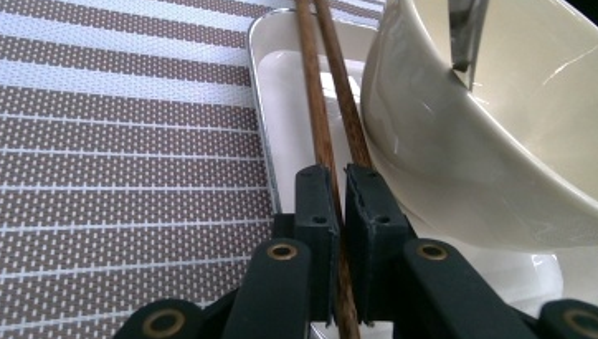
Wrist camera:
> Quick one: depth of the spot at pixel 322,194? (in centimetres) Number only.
9
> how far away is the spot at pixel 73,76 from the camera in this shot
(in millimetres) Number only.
127
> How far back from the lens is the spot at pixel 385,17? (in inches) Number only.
4
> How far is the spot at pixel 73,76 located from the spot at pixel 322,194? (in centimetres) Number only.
10
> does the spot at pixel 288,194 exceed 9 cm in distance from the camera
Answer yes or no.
yes
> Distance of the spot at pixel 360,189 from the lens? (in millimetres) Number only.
89
